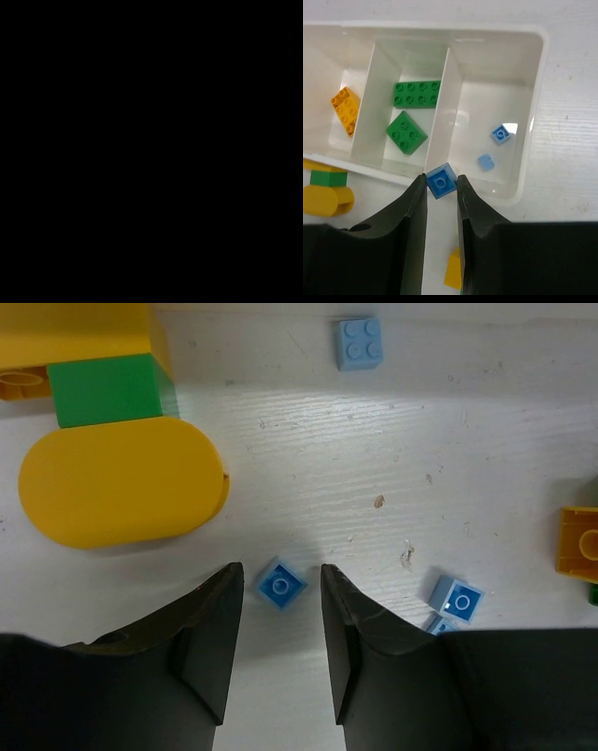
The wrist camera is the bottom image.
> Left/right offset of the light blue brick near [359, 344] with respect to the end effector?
Right: 29 mm
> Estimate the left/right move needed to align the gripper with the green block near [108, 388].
Left: 53 mm
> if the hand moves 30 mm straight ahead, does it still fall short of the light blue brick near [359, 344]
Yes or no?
Yes
